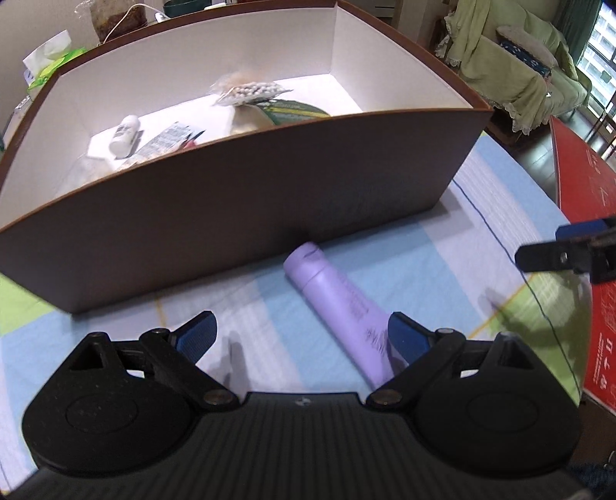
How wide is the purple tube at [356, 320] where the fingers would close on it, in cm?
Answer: ~3.0 centimeters
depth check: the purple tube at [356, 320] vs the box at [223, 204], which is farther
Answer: the purple tube
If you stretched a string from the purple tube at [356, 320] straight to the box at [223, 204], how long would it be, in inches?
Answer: ~4.1 inches
